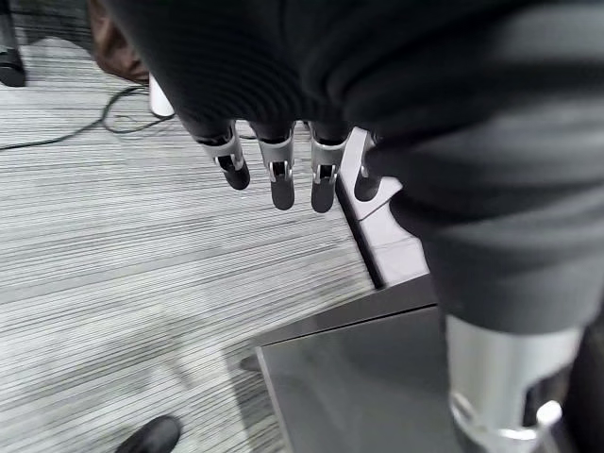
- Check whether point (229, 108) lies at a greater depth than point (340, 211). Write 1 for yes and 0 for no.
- 0
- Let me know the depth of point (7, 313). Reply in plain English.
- The camera is separated from point (7, 313) by 47.8 centimeters.
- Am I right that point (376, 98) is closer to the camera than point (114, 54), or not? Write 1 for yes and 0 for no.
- 1
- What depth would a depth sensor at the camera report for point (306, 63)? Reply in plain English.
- By my estimate, point (306, 63) is 6.2 centimeters from the camera.
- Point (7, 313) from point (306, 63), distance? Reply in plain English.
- The actual distance between point (7, 313) and point (306, 63) is close to 66.3 centimeters.
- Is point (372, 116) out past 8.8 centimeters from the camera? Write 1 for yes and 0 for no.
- 0
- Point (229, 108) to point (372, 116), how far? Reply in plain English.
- The vector from point (229, 108) to point (372, 116) has a length of 4.3 centimeters.
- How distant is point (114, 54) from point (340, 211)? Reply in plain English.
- distance from point (340, 211) to point (114, 54) is roughly 66.6 centimeters
